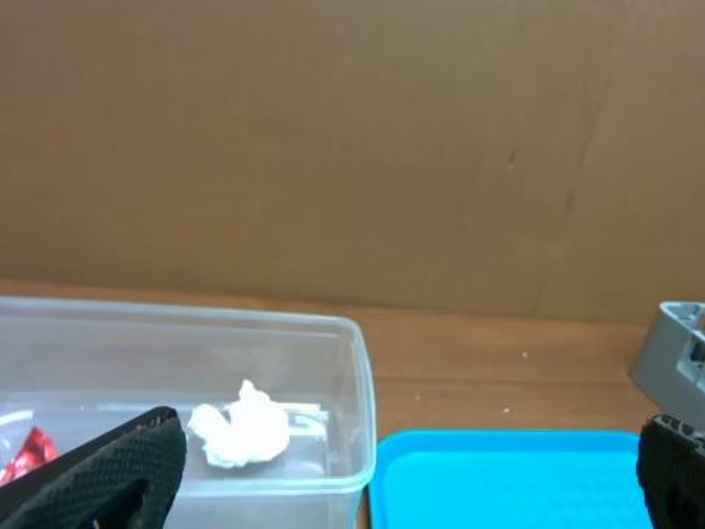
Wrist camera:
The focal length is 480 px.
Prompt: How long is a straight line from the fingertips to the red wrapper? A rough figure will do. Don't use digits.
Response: fourteen inches

